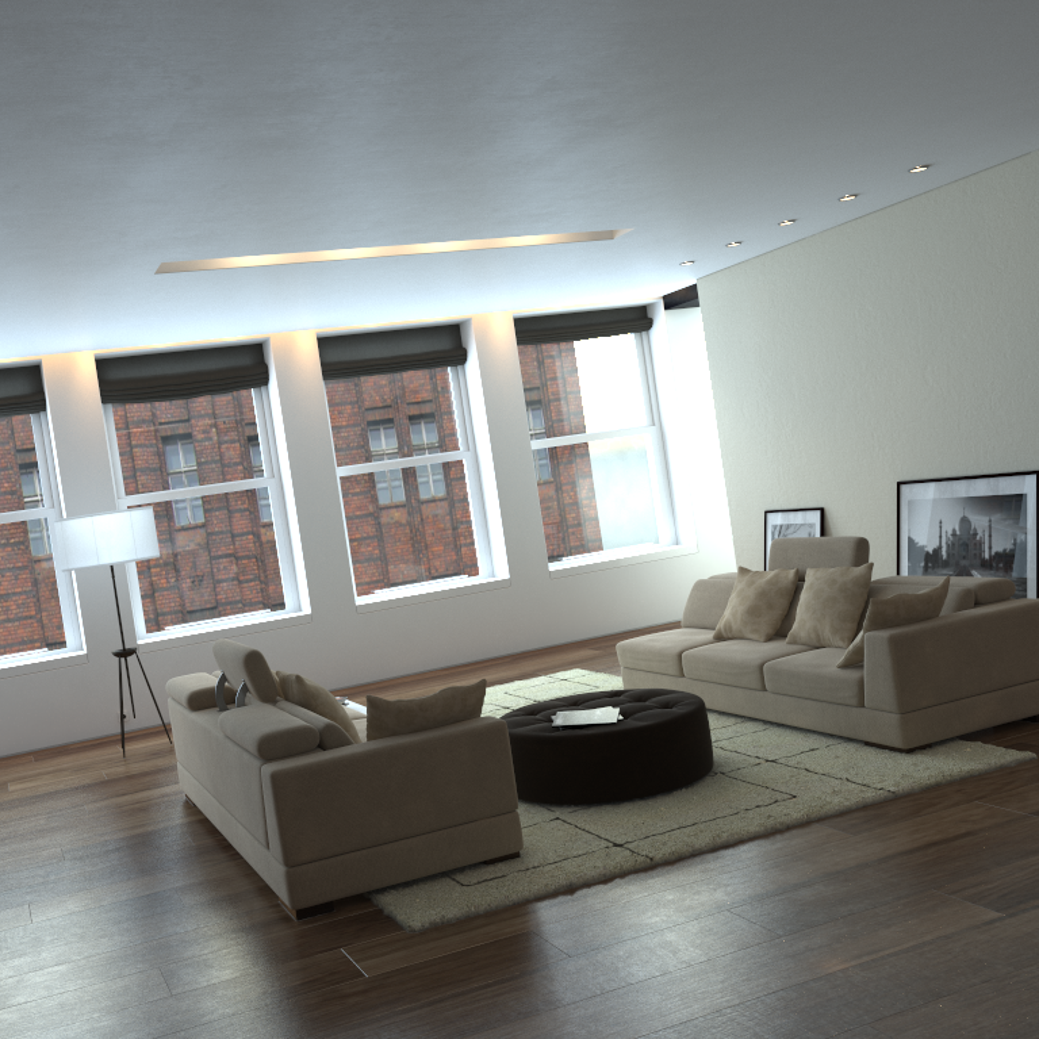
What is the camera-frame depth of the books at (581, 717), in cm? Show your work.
Edge pixels: (551, 719), (619, 714)
Actual span across the line of sight ≈ 32.4 cm
Span in pixels = sqrt((619 - 551)^2 + (719 - 714)^2) = 68 px
Focal length ≈ 1200 px
Depth = focal length * actual span / span in pixels = 1200 * 32.4 / 68 = 571.8 cm
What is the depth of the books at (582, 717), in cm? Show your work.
Edge pixels: (551, 719), (619, 714)
Actual span across the line of sight ≈ 32.5 cm
Span in pixels = sqrt((619 - 551)^2 + (719 - 714)^2) = 68 px
Depth = focal length * actual span / span in pixels = 1200 * 32.5 / 68 = 573.5 cm
